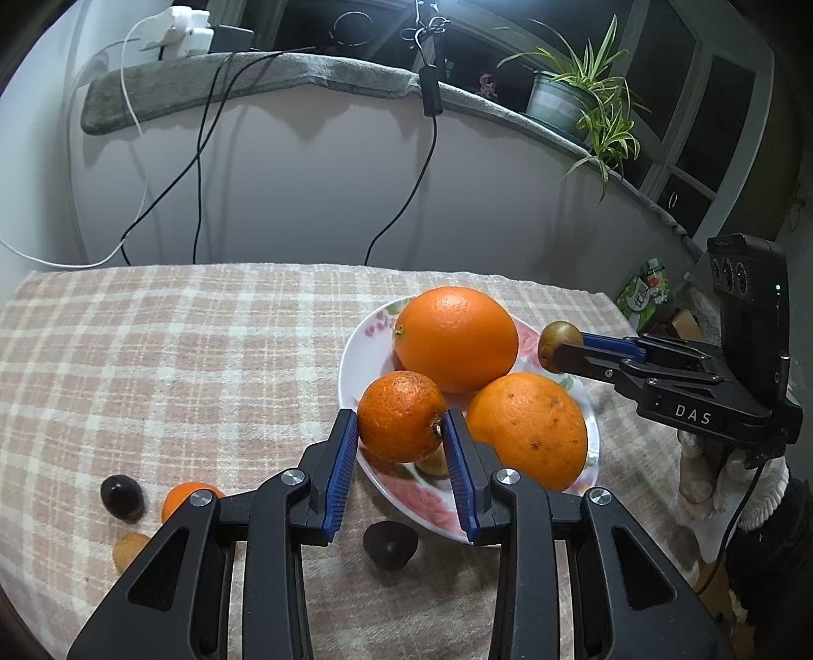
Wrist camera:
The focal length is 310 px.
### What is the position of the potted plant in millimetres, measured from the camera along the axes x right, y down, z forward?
(278, -406, 356)

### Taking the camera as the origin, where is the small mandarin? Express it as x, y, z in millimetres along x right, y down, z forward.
(1, 28, 111)

